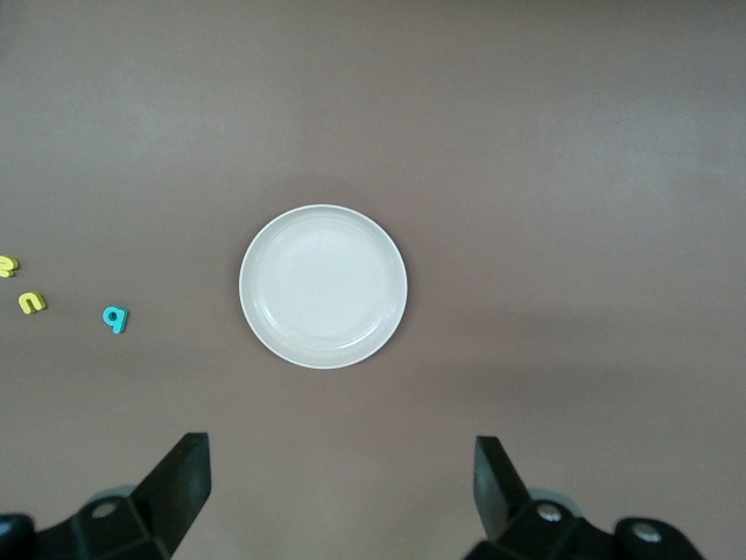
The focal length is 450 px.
I'm about to grab the empty beige plate located at column 323, row 287. How wide is it in centimeters?
Answer:
19.9
What distance separates the empty beige plate located at column 323, row 287 from the camera in centimeters?
Answer:
55.2
